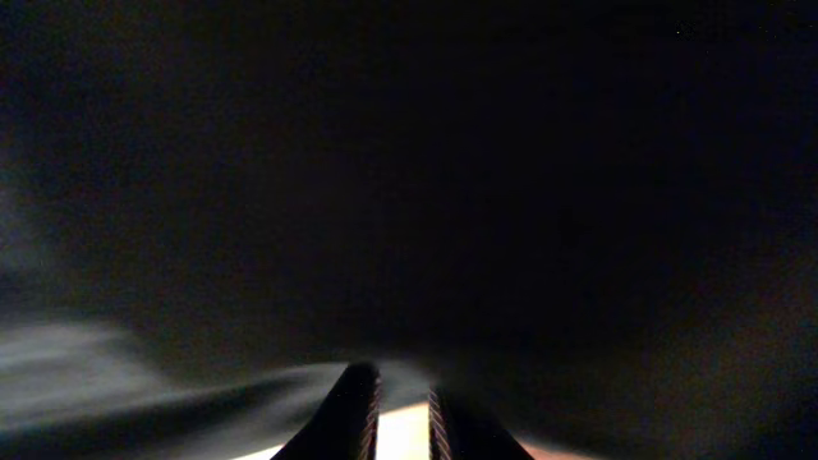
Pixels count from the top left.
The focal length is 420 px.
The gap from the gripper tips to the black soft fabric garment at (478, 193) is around 4.7 centimeters.
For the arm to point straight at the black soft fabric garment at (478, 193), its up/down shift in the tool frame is 3.8 centimeters up.
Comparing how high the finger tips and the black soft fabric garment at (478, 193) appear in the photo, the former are lower.
